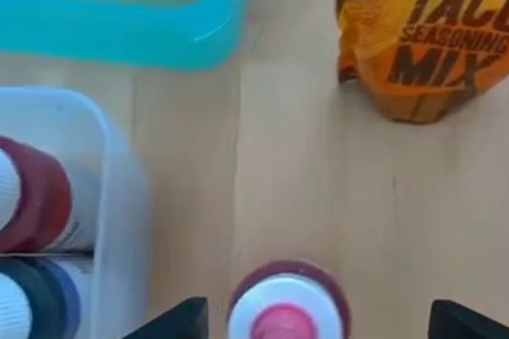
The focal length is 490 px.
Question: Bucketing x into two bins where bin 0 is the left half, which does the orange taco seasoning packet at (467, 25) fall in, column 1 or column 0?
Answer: Column 1

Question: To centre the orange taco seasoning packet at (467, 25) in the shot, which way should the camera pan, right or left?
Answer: Right

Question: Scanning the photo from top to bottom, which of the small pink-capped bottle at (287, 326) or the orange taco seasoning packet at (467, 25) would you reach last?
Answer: The small pink-capped bottle

